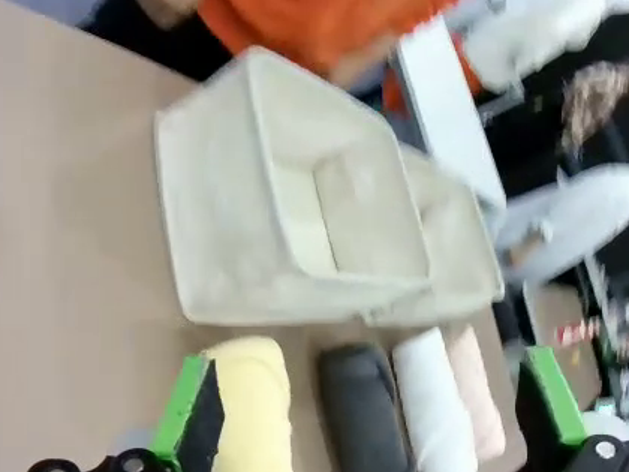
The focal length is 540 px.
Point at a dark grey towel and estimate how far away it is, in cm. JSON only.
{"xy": [357, 387], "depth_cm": 56.2}
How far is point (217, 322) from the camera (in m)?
0.501
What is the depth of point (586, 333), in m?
2.538
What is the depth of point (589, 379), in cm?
246.6
